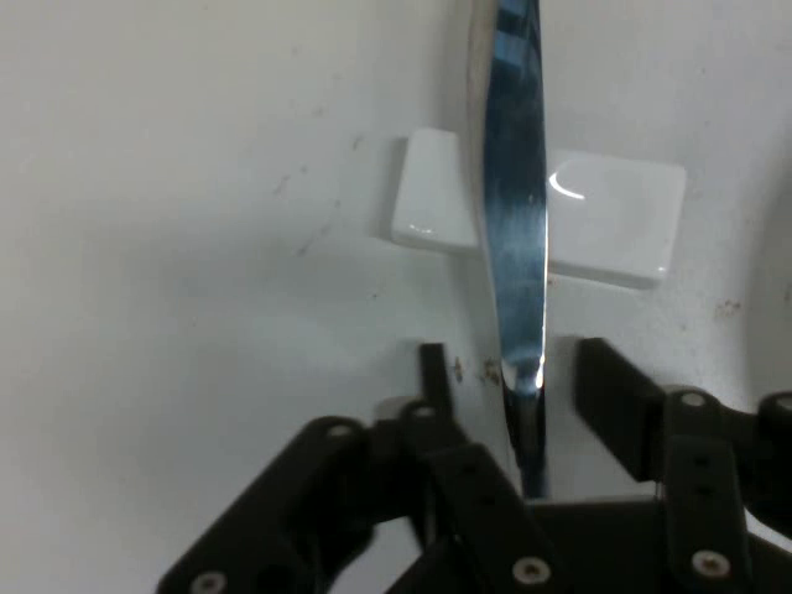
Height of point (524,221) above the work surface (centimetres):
1.8
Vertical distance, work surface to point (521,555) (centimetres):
11.4
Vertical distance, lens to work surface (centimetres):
21.2
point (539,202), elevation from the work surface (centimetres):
1.9
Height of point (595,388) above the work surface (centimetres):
2.8
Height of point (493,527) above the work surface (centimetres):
10.8
